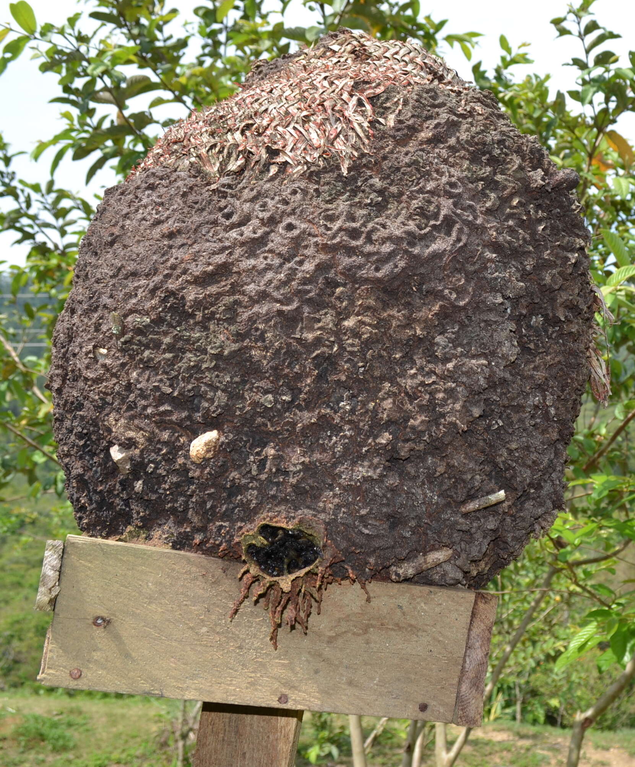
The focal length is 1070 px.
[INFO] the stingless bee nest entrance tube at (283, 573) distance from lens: 68.9 centimeters
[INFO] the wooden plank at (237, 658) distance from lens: 69.6 centimeters
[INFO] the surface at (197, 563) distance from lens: 69.8 centimeters
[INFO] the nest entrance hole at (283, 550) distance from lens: 69.4 centimeters
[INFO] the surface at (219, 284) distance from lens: 69.7 centimeters
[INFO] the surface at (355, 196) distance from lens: 70.3 centimeters
